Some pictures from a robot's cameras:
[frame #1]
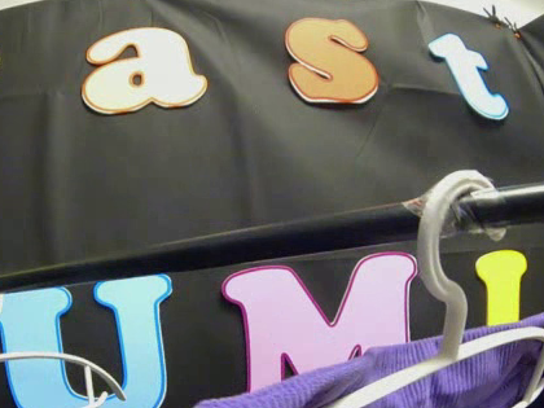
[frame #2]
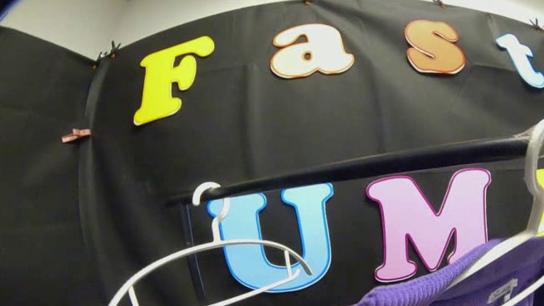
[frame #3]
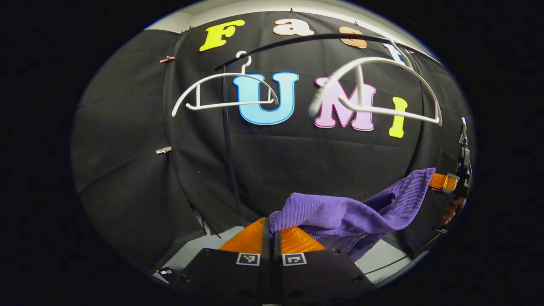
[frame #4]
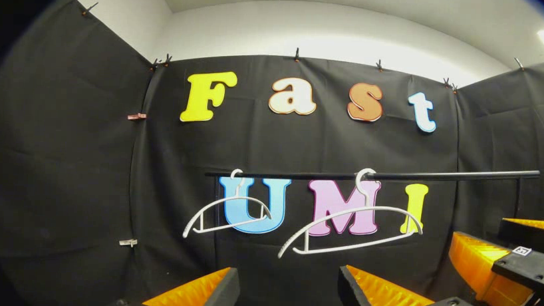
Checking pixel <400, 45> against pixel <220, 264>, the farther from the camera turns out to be pixel <400, 45>.
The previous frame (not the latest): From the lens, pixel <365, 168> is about 61.0 cm away.
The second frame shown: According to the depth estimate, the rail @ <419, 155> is 15.9 cm from the camera.
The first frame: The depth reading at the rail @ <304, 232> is 18.7 cm.
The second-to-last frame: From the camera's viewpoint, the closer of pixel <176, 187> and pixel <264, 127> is pixel <264, 127>.
